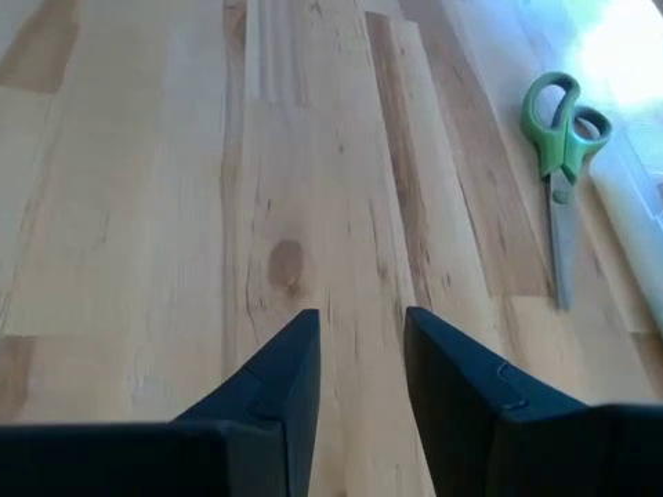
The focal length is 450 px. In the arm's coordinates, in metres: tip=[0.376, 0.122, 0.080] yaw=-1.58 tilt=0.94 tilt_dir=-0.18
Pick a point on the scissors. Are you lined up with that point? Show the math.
Scissors: pixel (564, 138)
Spot straight below the gripper: (296, 408)
Error right in the picture ≈ 0.181 m
Error up in the picture ≈ 0.186 m
Picture right, in the arm's axes = (cos(yaw), sin(yaw)) = (cos(-1.58), sin(-1.58)) = (-0.009, -1.000)
Picture up, in the arm's axes = (-sin(yaw), cos(yaw)) = (1.000, -0.009)
Move = error right · picture right + error up · picture up = 0.181 · (-0.009, -1.000) + 0.186 · (1.000, -0.009) = (0.184, -0.183) m
New position = tip + move = (0.376, 0.122) + (0.184, -0.183) = (0.560, -0.061) m
Distance to move = √(0.184² + (-0.183)²) = 0.260 m
Lined up (within 0.02 m)? 0.260 ≥ 0.02, so no
